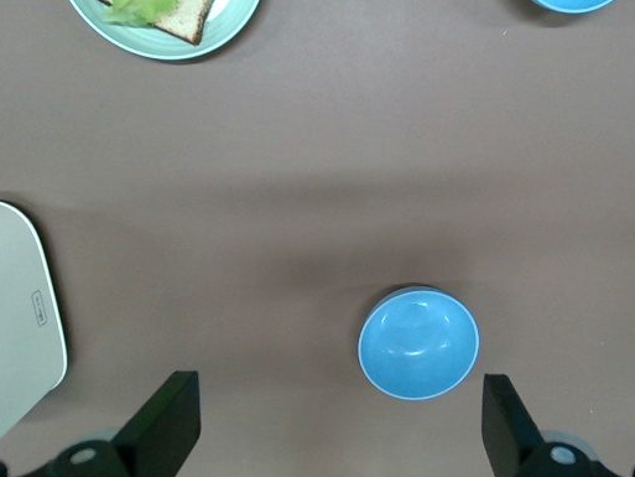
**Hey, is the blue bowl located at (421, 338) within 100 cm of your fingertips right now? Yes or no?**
Yes.

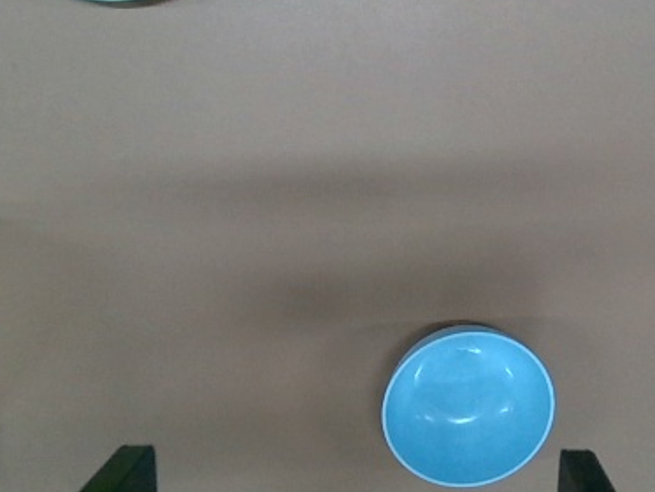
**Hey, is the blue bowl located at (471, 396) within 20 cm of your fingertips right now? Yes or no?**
No.

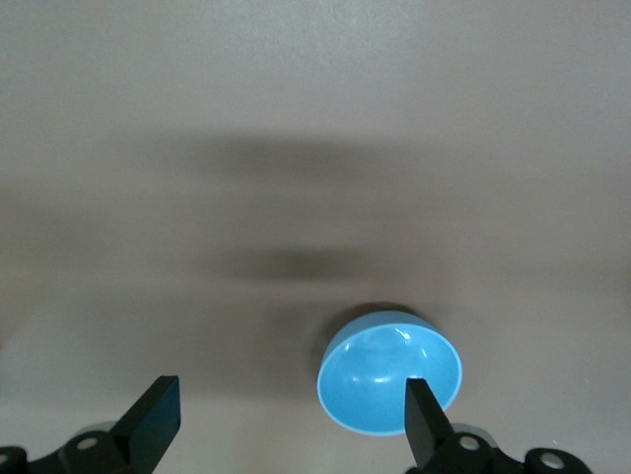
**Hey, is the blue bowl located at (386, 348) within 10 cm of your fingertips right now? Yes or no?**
No.

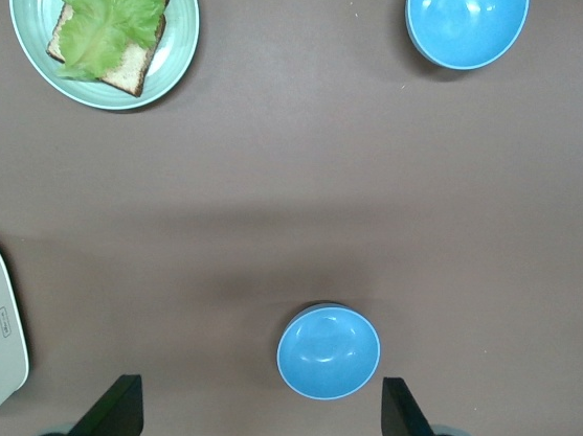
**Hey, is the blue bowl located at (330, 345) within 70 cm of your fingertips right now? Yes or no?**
Yes.

